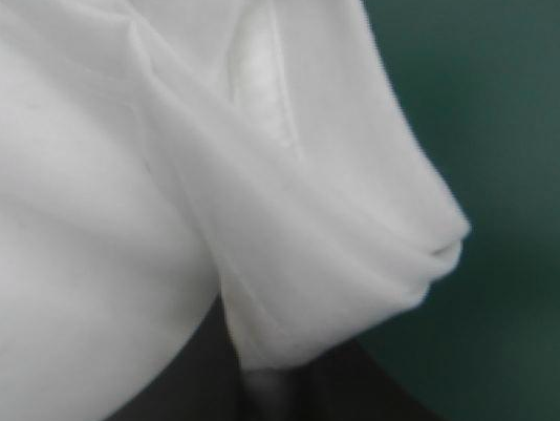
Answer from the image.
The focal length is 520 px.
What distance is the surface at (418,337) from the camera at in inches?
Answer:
The range from the camera to the surface at (418,337) is 5.4 in.
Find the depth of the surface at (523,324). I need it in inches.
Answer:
The camera is separated from the surface at (523,324) by 5.1 in.
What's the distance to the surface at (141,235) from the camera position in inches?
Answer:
The surface at (141,235) has a depth from the camera of 5.3 in.
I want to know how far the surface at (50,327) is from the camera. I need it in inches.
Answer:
The surface at (50,327) appears at a camera distance of 5.5 in.
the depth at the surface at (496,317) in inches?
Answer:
The camera is separated from the surface at (496,317) by 5.1 in.
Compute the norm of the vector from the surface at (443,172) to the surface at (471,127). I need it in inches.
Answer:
As the crow flies, the surface at (443,172) to the surface at (471,127) is 0.5 in.
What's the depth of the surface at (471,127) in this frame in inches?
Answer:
In this image, the depth of the surface at (471,127) is roughly 4.8 in.
